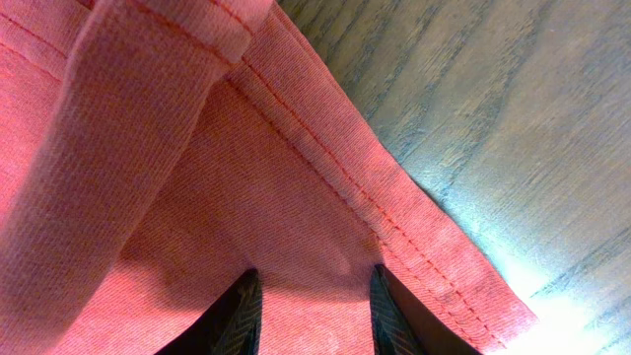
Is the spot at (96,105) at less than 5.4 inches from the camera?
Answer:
Yes.
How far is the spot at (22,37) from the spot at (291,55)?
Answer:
Approximately 2.5 inches.
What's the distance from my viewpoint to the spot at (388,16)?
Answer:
Approximately 3.0 inches.
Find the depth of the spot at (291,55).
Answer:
Approximately 3.0 inches.
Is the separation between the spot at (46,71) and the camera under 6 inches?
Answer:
Yes.
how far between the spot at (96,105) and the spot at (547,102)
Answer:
Approximately 4.4 inches.
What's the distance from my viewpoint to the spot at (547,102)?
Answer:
Approximately 3.3 inches.
